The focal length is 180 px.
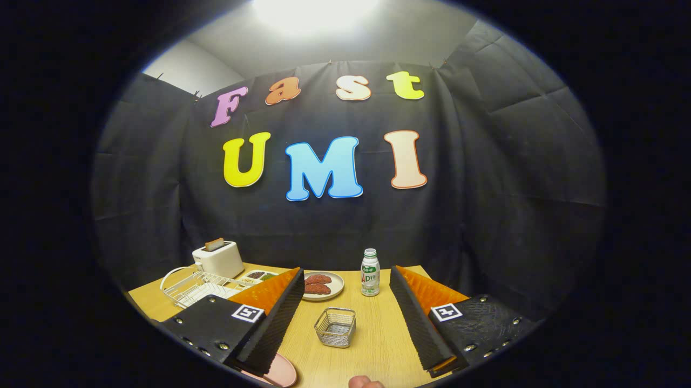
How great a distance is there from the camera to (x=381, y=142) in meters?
0.744

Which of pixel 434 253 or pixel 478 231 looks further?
pixel 434 253

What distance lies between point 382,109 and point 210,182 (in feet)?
3.385

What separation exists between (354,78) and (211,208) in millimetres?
1154

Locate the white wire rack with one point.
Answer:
[192,285]

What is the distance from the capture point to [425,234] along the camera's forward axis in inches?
29.18

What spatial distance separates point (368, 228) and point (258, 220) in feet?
1.723

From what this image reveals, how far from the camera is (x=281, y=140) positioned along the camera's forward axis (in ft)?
2.522

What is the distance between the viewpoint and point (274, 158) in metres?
0.771

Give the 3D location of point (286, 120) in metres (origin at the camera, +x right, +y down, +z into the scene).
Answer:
(-0.325, -0.468, 0.767)

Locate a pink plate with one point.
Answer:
[281,371]

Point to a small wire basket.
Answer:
(334, 326)

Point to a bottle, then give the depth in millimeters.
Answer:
(370, 272), 496 millimeters

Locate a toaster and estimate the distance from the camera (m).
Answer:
(219,258), 0.524 m

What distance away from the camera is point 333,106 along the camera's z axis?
0.756 metres

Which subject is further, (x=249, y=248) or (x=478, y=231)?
(x=249, y=248)

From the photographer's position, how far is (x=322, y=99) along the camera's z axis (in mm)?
757

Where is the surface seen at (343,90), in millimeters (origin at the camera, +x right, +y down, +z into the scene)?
(-37, -667, 754)

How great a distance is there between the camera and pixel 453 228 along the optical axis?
734 millimetres

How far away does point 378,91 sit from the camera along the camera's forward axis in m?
0.742

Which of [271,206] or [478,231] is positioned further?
[271,206]

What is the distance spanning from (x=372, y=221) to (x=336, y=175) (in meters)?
0.278
